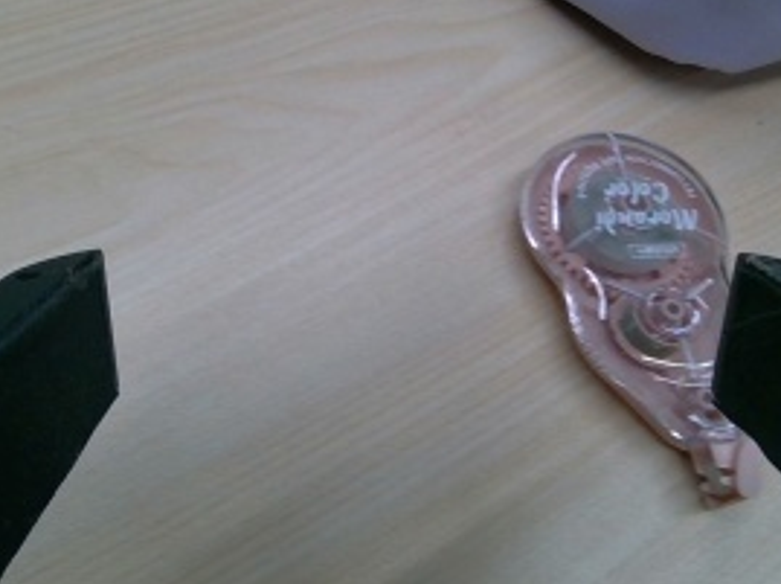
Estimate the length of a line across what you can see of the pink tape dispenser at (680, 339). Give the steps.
Real size ≈ 9.1 cm
Opposite edges: (579, 137), (752, 483)
Size in the image = √((752 − 579)² + (483 − 137)²) = 387 px
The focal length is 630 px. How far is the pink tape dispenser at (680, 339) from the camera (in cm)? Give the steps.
Depth = focal length × real size / size in the image = 630 × 9.1 / 387 = 14.8 cm
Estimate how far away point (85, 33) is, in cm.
19.6
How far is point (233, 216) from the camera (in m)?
0.163
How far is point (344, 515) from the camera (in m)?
0.126
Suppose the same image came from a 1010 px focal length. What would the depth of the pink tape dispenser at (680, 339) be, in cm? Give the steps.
Depth = focal length × real size / size in the image = 1010 × 9.1 / 387 = 23.7 cm
